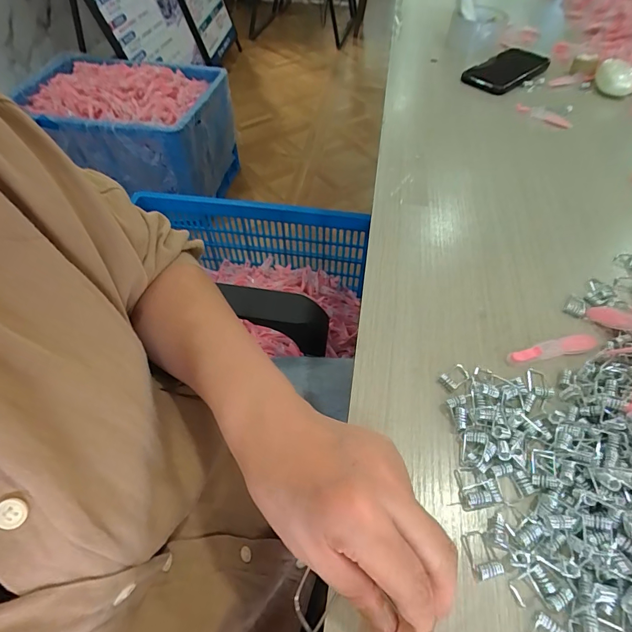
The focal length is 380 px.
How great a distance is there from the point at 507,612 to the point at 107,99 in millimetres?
1395

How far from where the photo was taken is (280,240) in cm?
95.5

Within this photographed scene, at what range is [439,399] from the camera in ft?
0.936

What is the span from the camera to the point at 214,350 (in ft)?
0.859

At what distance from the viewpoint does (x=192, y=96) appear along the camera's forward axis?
1.121 meters

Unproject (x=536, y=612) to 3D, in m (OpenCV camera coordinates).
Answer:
(0.119, 0.160, 0.206)

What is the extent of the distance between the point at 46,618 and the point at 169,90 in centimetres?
132.0

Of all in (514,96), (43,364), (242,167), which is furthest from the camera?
(242,167)

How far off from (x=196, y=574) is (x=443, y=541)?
0.594 feet

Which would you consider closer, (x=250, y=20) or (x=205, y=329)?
(x=205, y=329)

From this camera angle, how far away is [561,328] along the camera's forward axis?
322 mm

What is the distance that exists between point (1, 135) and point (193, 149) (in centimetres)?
99.3

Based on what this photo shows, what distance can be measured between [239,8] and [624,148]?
1901 millimetres

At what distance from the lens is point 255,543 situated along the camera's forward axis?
0.311 m

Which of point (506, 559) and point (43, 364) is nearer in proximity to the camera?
point (43, 364)

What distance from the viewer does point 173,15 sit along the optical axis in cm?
144.8

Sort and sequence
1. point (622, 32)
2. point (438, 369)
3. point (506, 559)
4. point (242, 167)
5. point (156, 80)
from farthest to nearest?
point (242, 167) > point (156, 80) > point (622, 32) > point (438, 369) > point (506, 559)

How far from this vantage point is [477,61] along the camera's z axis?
0.655m

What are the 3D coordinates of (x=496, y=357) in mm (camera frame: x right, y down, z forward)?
(146, 34, 309)

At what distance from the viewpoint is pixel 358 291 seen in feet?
3.431

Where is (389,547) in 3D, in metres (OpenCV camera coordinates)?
(0.031, 0.099, 0.164)

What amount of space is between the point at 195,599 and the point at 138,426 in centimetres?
13.6

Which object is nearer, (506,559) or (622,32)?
(506,559)
